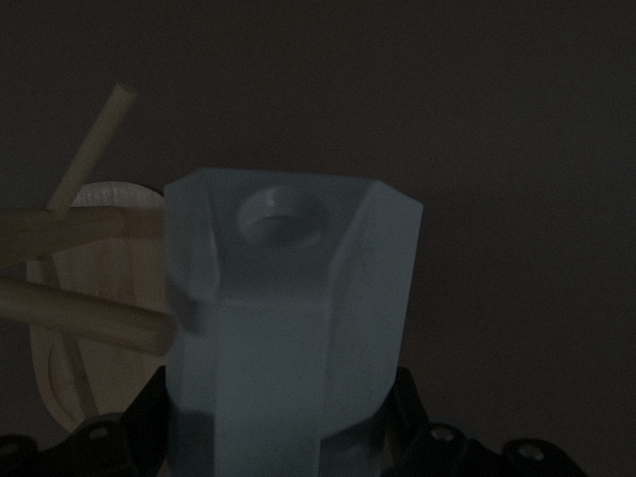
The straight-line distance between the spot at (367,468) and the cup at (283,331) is 63 millimeters.
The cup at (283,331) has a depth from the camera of 93 millimeters.
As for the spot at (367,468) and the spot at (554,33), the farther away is the spot at (554,33).
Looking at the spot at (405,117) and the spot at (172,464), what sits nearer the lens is the spot at (172,464).
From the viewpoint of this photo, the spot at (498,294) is 428 millimeters away.
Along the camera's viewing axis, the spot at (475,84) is 407 millimeters out.
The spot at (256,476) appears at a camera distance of 102 millimeters.
